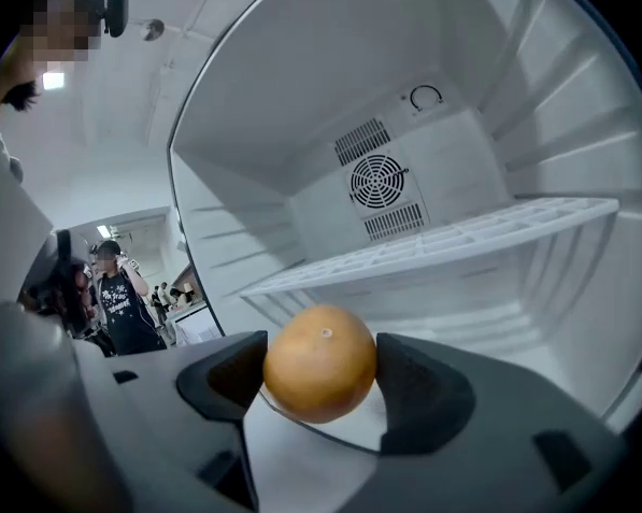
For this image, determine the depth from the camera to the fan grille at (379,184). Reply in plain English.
The camera's distance to the fan grille at (379,184) comes out to 23.7 cm.
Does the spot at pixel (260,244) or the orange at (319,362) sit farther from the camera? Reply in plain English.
In this photo, of the spot at pixel (260,244) and the orange at (319,362), the more distant one is the spot at pixel (260,244).
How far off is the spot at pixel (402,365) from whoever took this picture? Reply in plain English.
The camera sees the spot at pixel (402,365) at a depth of 6.2 cm.
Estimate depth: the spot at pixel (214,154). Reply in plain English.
The distance between the lens and the spot at pixel (214,154) is 19.9 cm.
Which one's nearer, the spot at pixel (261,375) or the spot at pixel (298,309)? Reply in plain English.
Of the spot at pixel (261,375) and the spot at pixel (298,309), nearest the camera position is the spot at pixel (261,375).
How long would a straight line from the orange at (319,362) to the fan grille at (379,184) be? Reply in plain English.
The direct distance between the orange at (319,362) and the fan grille at (379,184) works out to 25.3 cm.
